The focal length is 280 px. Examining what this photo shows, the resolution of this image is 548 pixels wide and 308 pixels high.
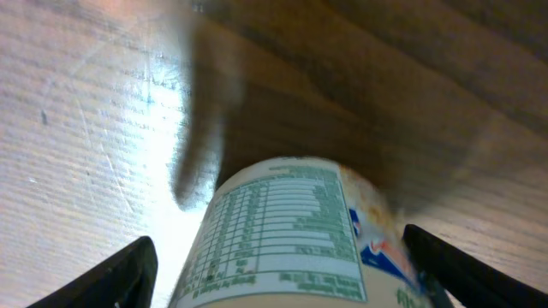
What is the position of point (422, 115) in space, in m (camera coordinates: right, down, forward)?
(0.045, -0.011, 0.082)

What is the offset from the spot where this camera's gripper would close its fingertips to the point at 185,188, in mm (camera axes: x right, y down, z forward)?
(-32, -21, 9)

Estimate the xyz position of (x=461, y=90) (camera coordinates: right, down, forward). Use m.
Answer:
(0.053, -0.018, 0.078)

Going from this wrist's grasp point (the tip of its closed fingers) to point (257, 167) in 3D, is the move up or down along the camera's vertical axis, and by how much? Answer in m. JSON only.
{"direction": "up", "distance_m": 0.030}

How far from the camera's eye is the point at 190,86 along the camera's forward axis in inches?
3.26

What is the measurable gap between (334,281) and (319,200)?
2.3cm

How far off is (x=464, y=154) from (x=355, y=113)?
0.039m

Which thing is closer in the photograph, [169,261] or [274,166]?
[274,166]

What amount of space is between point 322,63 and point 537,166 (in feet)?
0.254

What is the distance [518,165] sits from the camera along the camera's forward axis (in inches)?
3.48

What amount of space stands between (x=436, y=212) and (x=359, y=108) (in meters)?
0.052

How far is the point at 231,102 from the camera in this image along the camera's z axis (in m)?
0.085

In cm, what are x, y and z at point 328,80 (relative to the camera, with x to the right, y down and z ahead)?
(1.6, -2.1, 7.9)

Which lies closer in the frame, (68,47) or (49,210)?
(68,47)

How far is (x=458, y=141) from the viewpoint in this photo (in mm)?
86

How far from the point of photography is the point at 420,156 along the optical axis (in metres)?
0.090

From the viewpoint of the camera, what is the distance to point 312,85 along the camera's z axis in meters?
0.080

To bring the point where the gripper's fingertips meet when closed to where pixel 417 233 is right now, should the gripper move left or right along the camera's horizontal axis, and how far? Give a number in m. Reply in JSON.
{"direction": "right", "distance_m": 0.044}

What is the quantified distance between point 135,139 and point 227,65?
42 mm

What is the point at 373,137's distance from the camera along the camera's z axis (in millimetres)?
87

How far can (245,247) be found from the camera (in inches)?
2.51

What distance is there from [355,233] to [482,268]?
3.1cm

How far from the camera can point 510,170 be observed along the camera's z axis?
90 mm

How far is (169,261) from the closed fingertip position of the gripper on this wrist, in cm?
5.9

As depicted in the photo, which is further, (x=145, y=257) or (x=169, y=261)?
(x=169, y=261)
